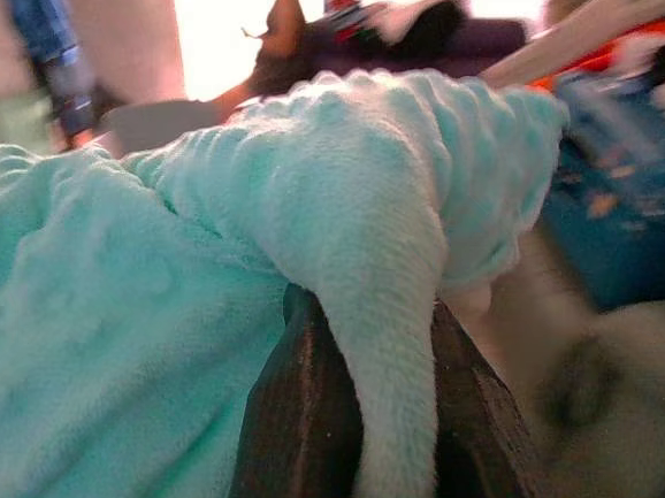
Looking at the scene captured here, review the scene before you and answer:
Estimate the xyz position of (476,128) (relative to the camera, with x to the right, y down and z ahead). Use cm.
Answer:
(3.6, -3.0, 11.8)

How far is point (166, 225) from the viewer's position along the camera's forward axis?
108mm

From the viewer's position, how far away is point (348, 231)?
0.213 feet

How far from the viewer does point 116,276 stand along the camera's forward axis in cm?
10.7

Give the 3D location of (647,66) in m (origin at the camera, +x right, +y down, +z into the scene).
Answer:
(0.613, -0.357, 0.926)

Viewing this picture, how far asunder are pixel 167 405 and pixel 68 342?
28mm

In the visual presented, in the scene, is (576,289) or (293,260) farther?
(576,289)

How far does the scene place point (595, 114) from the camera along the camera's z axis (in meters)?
0.92

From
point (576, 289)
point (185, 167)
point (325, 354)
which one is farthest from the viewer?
point (576, 289)

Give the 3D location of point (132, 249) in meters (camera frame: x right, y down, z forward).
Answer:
(-0.047, 0.000, 0.108)

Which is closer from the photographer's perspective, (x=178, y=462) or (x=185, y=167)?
(x=178, y=462)

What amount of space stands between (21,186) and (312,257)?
0.10m

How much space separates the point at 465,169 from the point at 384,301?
5.9 centimetres

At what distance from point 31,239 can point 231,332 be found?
0.06 metres

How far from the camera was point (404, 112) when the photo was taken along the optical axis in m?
0.09

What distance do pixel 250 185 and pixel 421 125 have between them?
0.04 m

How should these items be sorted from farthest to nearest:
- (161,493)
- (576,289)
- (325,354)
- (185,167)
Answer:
(576,289)
(185,167)
(161,493)
(325,354)

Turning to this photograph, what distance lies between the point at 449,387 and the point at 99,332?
0.08 meters

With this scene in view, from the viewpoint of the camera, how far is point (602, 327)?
2.367 ft

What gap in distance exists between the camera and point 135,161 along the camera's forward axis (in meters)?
0.14

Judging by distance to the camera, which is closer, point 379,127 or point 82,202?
point 379,127

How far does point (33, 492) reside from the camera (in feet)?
0.27

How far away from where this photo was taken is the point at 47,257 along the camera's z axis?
0.11 m
